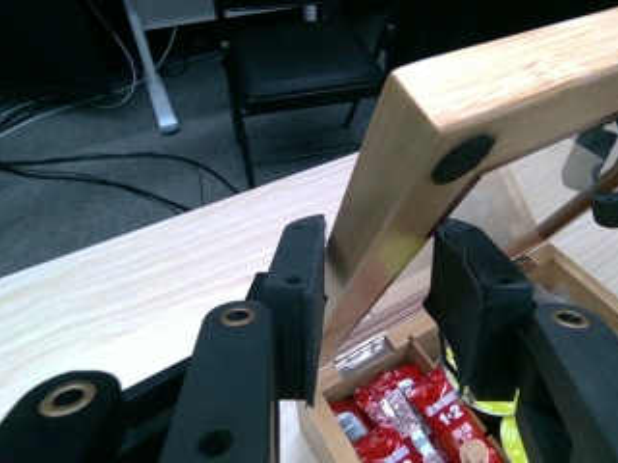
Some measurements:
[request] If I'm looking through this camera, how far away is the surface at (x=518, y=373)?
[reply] 0.074m
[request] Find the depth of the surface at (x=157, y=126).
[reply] 1.748m
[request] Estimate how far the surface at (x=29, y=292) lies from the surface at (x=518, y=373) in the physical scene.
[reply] 0.437m
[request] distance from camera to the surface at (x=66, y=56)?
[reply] 1.576m
